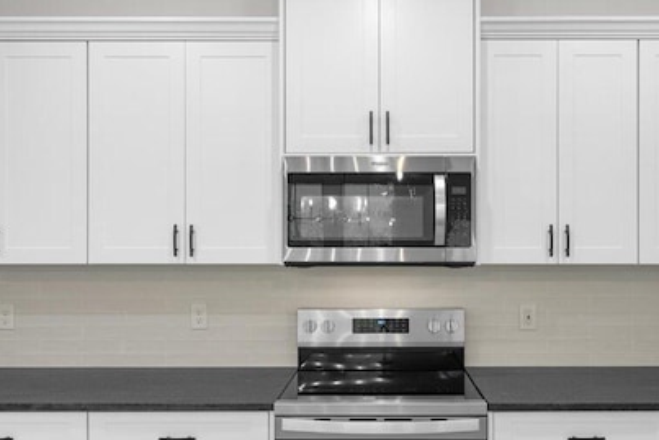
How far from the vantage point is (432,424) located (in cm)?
229

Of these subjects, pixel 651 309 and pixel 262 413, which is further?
pixel 651 309

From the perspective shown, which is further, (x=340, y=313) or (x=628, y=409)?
(x=340, y=313)

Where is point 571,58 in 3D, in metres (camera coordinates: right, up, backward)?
(0.92, 0.62, -2.67)

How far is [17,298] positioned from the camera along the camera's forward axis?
311cm

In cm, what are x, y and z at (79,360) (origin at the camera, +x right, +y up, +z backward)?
(-107, -61, -308)

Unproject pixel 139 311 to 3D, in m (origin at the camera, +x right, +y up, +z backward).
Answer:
(-0.81, -0.40, -3.07)

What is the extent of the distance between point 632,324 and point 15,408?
95.1 inches

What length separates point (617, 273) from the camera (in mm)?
2943

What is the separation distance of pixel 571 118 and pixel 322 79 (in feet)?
3.13

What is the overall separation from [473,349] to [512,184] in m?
0.76

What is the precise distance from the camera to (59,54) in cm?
280

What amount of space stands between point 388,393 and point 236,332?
0.83m

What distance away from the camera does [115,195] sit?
276cm

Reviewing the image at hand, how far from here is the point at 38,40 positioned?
2806mm

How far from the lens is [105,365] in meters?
3.07

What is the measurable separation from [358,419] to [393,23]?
1421 millimetres

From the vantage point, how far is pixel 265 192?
107 inches

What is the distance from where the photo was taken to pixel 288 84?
2634 mm

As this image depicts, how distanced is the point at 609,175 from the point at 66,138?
208cm
